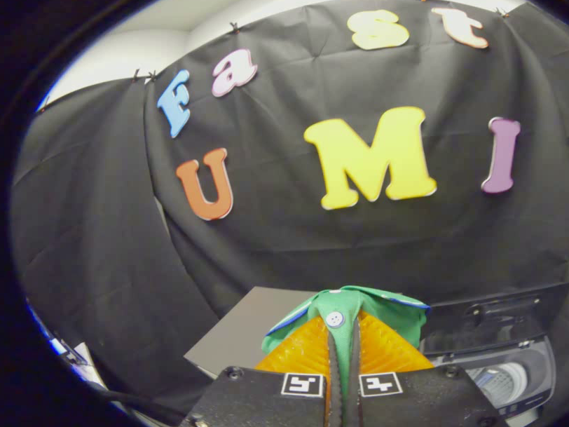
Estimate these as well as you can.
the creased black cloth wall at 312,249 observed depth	819 mm.
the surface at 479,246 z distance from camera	568 mm.
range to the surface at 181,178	969 mm.
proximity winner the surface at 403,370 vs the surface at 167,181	The surface at 403,370.
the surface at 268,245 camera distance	890 mm.
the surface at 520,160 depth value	402 mm.
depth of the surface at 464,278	626 mm.
